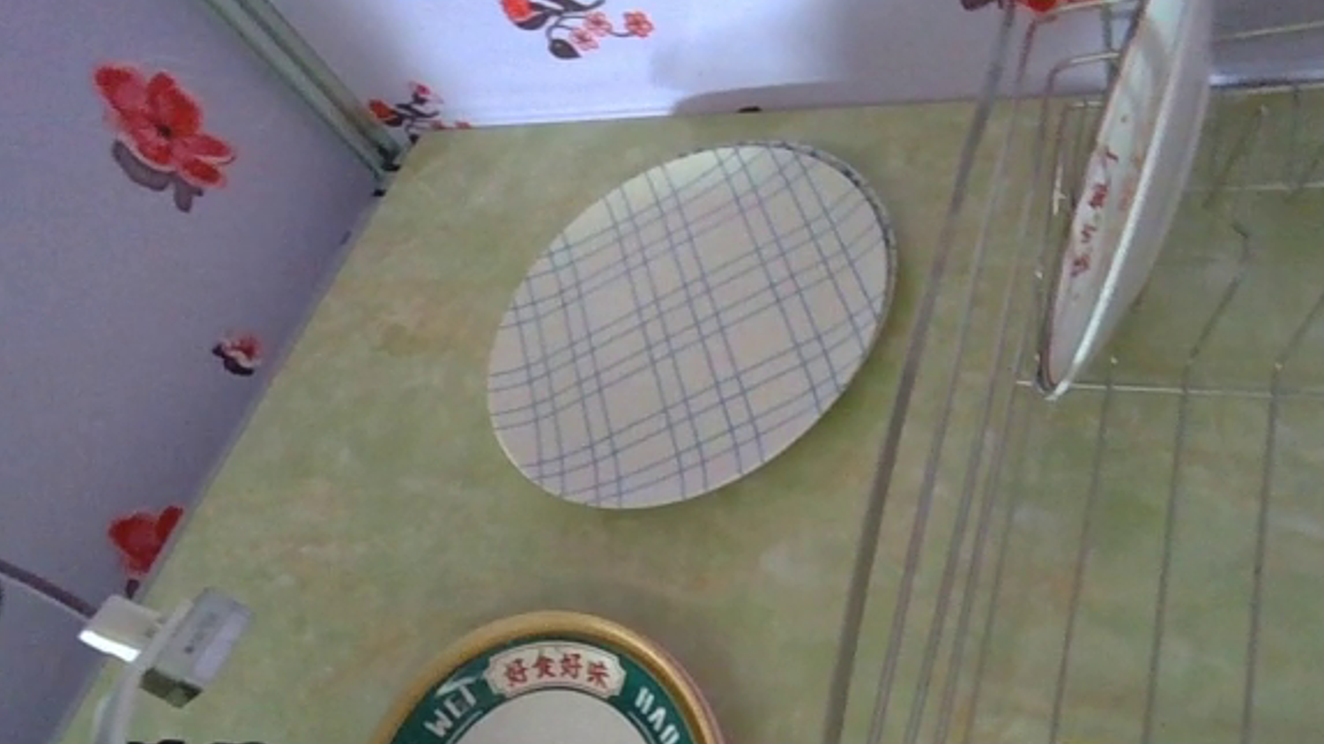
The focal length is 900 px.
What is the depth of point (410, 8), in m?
0.668
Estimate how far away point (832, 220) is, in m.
0.514
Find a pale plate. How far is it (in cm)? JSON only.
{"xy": [685, 331], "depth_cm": 52.7}
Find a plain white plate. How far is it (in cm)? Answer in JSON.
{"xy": [1151, 121], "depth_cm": 27.5}
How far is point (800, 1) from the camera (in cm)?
52.5
